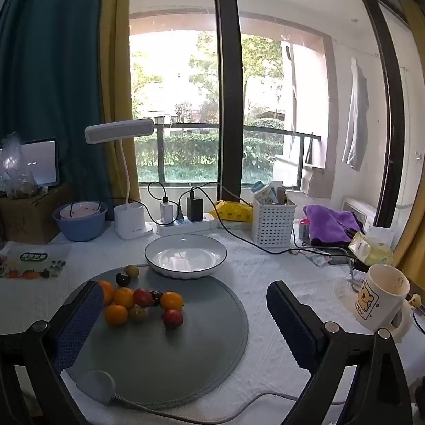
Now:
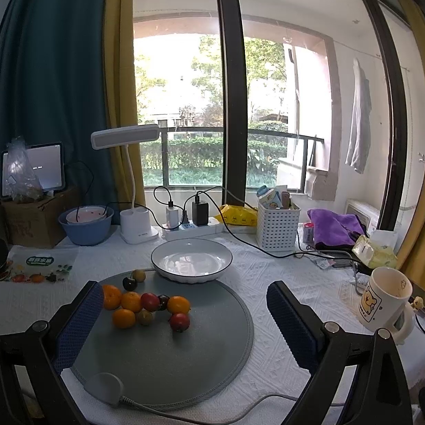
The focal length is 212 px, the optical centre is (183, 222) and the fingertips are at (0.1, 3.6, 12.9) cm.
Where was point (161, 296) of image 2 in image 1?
[154, 292]
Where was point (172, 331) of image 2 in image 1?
[166, 328]
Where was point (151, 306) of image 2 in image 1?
[144, 302]
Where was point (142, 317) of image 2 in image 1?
[134, 313]
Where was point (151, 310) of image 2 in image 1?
[144, 306]
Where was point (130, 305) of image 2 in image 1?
[122, 301]
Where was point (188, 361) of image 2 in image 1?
[181, 359]
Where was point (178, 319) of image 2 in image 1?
[172, 315]
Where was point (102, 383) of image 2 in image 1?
[98, 381]
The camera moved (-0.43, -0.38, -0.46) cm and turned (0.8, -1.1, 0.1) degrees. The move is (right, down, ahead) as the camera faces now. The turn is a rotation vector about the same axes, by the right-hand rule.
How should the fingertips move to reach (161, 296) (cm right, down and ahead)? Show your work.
In image 1: (154, 292)
Lens distortion: small
Corrected for the turn = (154, 292) rotated by (-0.8, 1.1, -0.1) degrees = (158, 295)
Parallax in x = 158 - 161 = -3 px, too small to triangulate
Depth by eye ≈ 34.4 cm
Right of the camera ≈ -3.8 cm
Down from the camera ≈ 12.6 cm
From the fingertips = (right, down, depth) - fingertips = (-3.8, 12.6, 34.4) - (0.1, 3.6, 12.9) = (-3.9, 9.0, 21.5) cm
Between the fingers? no
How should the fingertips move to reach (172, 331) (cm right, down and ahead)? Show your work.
In image 1: (166, 328)
Lens distortion: too large to triangulate
Depth by eye ≈ 29.5 cm
Right of the camera ≈ -1.6 cm
Down from the camera ≈ 16.8 cm
From the fingertips = (right, down, depth) - fingertips = (-1.6, 16.8, 29.5) - (0.1, 3.6, 12.9) = (-1.7, 13.2, 16.6) cm
Between the fingers? no
